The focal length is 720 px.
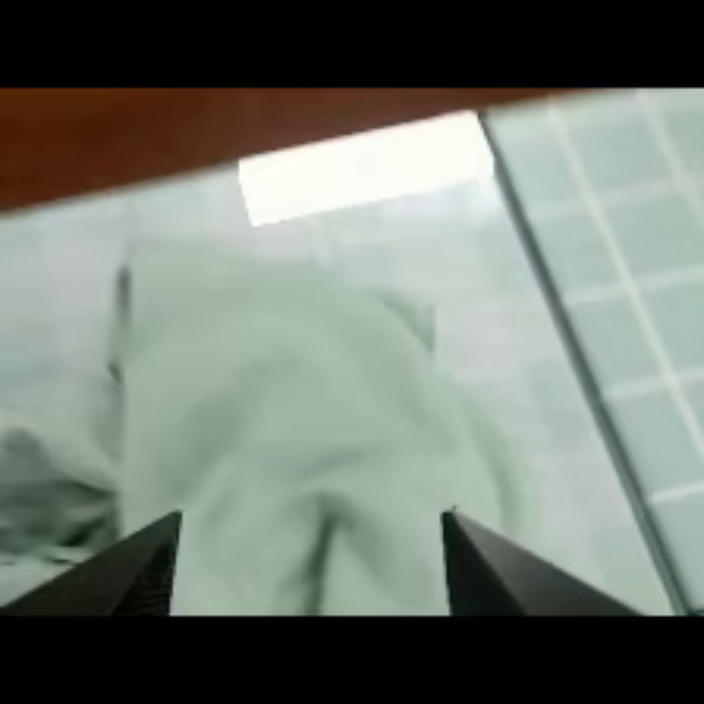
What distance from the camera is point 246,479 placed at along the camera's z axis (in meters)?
0.32

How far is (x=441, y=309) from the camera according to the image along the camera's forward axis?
1.142 feet

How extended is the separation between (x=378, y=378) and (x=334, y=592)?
9.9 cm

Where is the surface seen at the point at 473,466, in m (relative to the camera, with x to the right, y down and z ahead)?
(0.076, 0.034, 0.325)

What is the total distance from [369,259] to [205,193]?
0.299 feet

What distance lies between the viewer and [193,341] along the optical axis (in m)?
0.34

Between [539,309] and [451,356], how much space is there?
54mm

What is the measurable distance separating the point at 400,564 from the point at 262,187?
201mm

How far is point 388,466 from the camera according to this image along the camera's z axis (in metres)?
0.32

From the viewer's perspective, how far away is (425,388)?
1.098 feet

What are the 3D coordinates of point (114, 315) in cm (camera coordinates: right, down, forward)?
(-9.0, -3.6, 34.1)

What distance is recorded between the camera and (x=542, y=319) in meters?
0.35

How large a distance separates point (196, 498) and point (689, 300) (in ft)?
0.86

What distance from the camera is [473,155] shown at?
1.258ft

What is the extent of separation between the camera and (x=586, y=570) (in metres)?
0.31

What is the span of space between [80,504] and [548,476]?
0.21 meters

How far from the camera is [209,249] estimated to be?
357 mm

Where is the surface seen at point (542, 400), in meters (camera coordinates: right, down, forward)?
(0.109, 0.004, 0.332)
